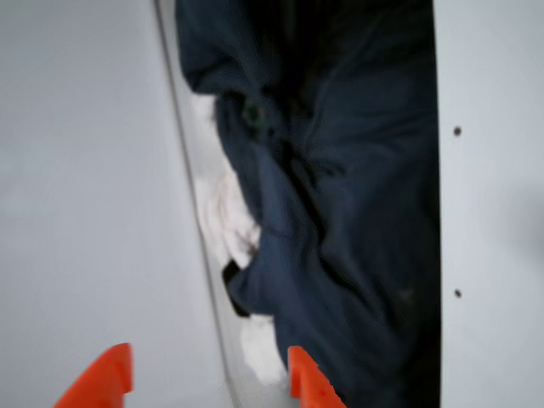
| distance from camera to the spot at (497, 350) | 11.3 inches |
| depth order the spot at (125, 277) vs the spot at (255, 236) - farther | the spot at (125, 277) |
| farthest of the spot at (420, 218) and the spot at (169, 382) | the spot at (169, 382) |
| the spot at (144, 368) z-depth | 54.0 inches |
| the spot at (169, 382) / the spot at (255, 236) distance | 36.5 inches |
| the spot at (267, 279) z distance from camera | 28.6 inches |
